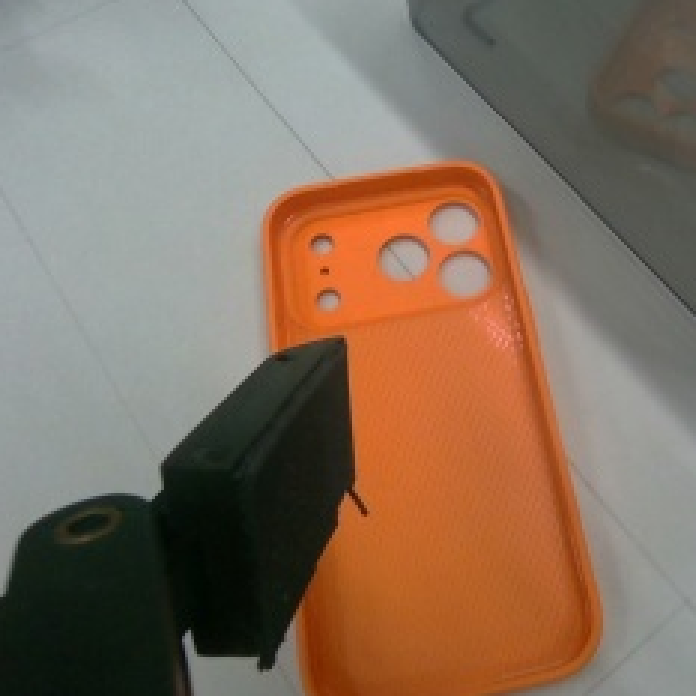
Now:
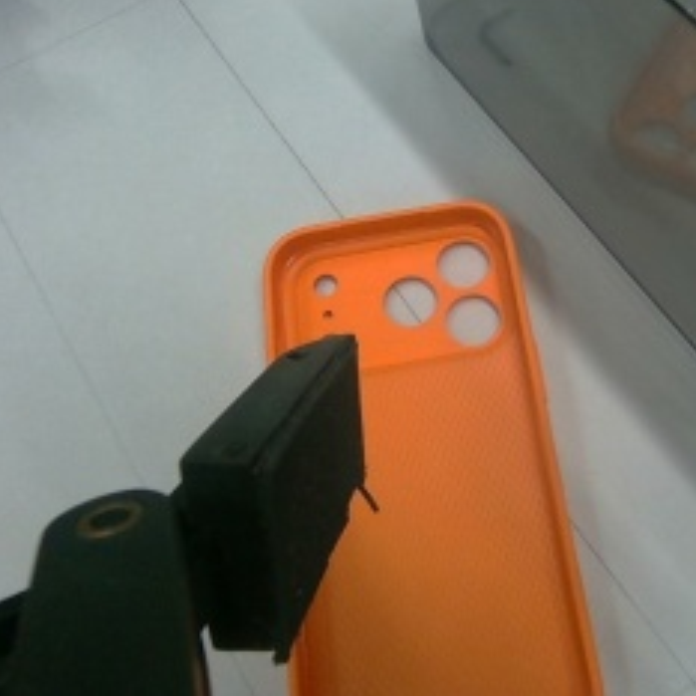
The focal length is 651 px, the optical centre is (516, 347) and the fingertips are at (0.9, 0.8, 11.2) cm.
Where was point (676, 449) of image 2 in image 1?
[662, 389]
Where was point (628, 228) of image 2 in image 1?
[611, 183]
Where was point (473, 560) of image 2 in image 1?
[471, 500]
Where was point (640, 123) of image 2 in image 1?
[618, 95]
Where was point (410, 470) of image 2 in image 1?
[407, 415]
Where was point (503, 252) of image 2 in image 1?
[493, 212]
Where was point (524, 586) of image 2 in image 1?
[524, 532]
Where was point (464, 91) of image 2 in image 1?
[449, 68]
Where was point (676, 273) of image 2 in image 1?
[657, 220]
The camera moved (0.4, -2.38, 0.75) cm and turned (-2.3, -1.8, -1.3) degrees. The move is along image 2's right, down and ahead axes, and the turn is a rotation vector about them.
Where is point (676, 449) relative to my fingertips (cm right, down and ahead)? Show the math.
Match in image 1: (662, 389)
Lens distortion: small
With the camera's turn undone = (662, 389) rotated by (2.3, 1.8, 1.3) degrees = (683, 367)
Parallax in y = 367 - 449 = -82 px
Pixels from centre = 367 - 347 = 20 px
Depth = (focal length × move down - pixels from centre × move ahead) / parallax = (651 × (-2.38) - 20 × 0.75) / (-82) = (-1549.38 - 15) / (-82) = -1564.38 / (-82) = 19.1 cm
Right of the camera = (x - centre x) × depth / focal length = (676 - 516) × 19.1 / 651 = 4.7 cm
Down from the camera = (y - centre y) × depth / focal length = (449 - 347) × 19.1 / 651 = 3.0 cm
Offset = (right, down, depth) - fingertips = (4.7, 3.0, 19.1) - (0.9, 0.8, 11.2) = (3.8, 2.2, 7.9) cm
Between the fingers? no
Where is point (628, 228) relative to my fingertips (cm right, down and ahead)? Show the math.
Match in image 1: (611, 183)
Lens distortion: small
With the camera's turn undone = (611, 183) rotated by (2.3, 1.8, 1.3) degrees = (637, 156)
Parallax in y = 156 - 228 = -72 px
Pixels from centre = 156 - 347 = -191 px
Depth = (focal length × move down - pixels from centre × move ahead) / parallax = (651 × (-2.38) - (-191) × 0.75) / (-72) = (-1549.38 - (-143.25)) / (-72) = -1406.13 / (-72) = 19.5 cm
Right of the camera = (x - centre x) × depth / focal length = (628 - 516) × 19.5 / 651 = 3.4 cm
Down from the camera = (y - centre y) × depth / focal length = (228 - 347) × 19.5 / 651 = -3.6 cm
Offset = (right, down, depth) - fingertips = (3.4, -3.6, 19.5) - (0.9, 0.8, 11.2) = (2.5, -4.4, 8.3) cm
Between the fingers? no
